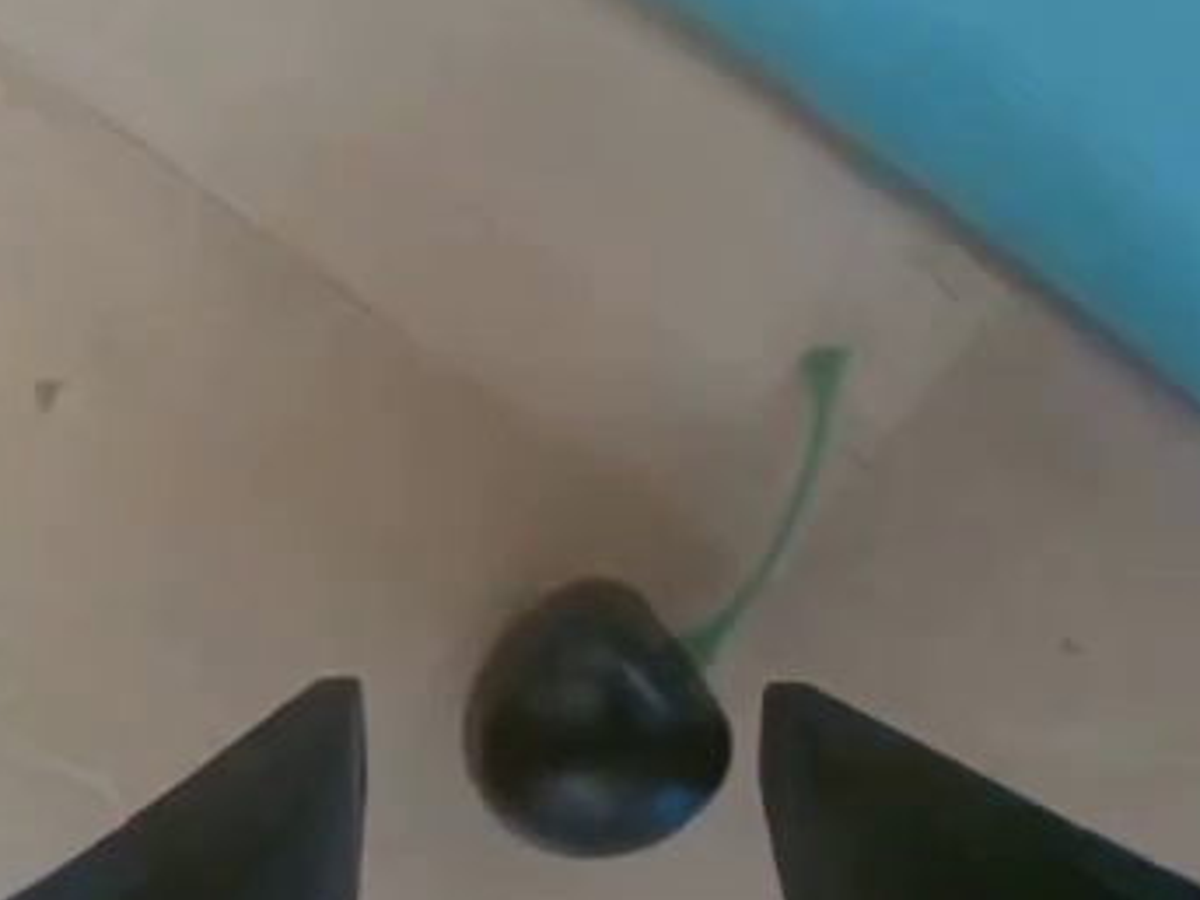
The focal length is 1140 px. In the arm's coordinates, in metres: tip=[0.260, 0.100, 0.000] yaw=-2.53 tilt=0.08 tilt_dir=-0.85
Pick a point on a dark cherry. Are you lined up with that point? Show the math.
Dark cherry: at (596, 723)
Where the gripper would land: (597, 735)
Gap right in the image ≈ 0.000 m
Gap up in the image ≈ 0.002 m
Image right, in the arm's axes = (cos(yaw), sin(yaw)) = (cos(-2.53), sin(-2.53)) = (-0.819, -0.574)
Image up, in the arm's axes = (-sin(yaw), cos(yaw)) = (0.574, -0.819)
Move = gap right × image right + gap up × image up = 0.000 × (-0.819, -0.574) + 0.002 × (0.574, -0.819) = (0.001, -0.002) m
New position = tip + move = (0.260, 0.100) + (0.001, -0.002) = (0.261, 0.098) m
Distance to move = √(0.001² + (-0.002)²) = 0.002 m
Lined up (within 0.02 m)? 0.002 < 0.02, so yes
